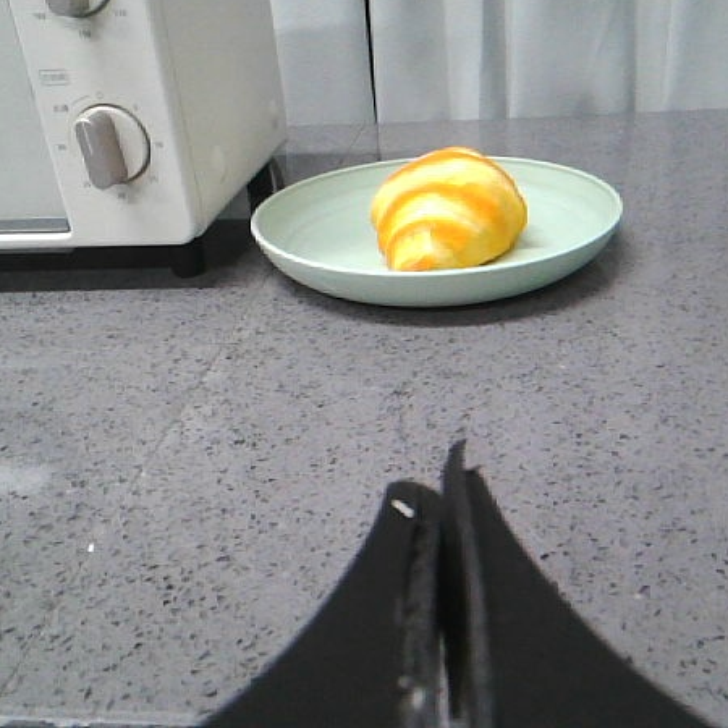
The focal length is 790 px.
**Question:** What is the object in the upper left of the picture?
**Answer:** It is a white toaster oven with dial knobs.

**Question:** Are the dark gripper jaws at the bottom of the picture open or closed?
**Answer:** The gripper jaws are closed, with their tips together.

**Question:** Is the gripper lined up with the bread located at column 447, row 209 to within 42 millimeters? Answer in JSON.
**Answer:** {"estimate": true}

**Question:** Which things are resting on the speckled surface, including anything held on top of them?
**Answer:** Toaster oven, pale green plate, croissant

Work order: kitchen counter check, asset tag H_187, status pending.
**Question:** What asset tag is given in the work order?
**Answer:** The asset tag is H_187.

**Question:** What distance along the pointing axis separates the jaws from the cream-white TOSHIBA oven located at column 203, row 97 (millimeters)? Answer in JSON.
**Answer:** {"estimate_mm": 317}

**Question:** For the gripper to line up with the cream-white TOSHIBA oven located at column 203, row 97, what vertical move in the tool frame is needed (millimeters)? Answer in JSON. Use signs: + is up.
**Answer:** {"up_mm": 35}

